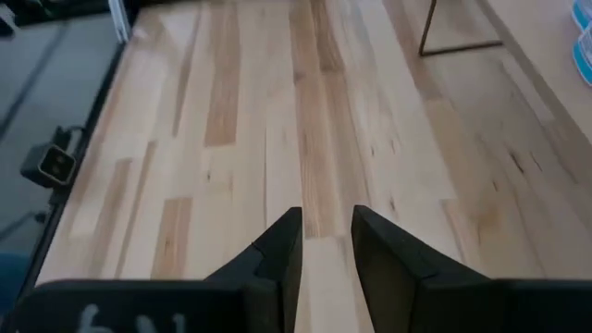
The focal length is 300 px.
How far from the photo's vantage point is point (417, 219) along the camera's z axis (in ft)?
1.079

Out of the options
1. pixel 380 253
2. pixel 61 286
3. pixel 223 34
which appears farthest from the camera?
pixel 223 34

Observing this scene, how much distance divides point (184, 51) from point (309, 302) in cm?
48.7

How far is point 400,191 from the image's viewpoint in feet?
1.146

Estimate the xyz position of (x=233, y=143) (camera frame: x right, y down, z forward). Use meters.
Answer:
(-0.095, -0.037, 0.417)

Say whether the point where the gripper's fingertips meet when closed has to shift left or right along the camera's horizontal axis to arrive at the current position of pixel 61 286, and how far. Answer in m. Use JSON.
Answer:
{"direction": "left", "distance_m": 0.040}

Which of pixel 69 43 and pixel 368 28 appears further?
pixel 69 43

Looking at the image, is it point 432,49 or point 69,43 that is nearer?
point 432,49

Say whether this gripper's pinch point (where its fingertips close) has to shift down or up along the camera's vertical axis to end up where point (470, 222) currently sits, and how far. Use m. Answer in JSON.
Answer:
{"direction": "down", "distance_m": 0.038}

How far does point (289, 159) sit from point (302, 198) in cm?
6.0

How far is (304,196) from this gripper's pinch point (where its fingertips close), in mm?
252

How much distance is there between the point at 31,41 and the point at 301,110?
63.7cm

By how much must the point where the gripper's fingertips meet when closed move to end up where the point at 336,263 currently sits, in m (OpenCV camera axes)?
(0.026, 0.080, 0.207)

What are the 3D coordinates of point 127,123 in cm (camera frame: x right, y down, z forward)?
(-27.4, -7.3, 46.6)

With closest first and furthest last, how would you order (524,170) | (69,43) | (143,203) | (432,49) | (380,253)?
(380,253), (524,170), (143,203), (432,49), (69,43)

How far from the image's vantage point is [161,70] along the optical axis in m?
0.527

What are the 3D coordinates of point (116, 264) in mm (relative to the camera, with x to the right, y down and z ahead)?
(-217, 110, 346)

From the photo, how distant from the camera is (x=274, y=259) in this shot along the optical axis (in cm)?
6.7

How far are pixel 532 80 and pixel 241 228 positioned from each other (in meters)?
0.311

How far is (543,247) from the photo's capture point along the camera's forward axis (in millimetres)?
298

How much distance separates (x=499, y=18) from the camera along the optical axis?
0.880 ft

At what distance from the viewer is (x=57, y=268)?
352 millimetres

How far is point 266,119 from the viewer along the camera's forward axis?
0.433 meters

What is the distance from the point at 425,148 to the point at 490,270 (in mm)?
154

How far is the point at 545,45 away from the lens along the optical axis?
0.241 metres

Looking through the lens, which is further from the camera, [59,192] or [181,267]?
[59,192]

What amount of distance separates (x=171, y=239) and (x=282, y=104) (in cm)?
23.9
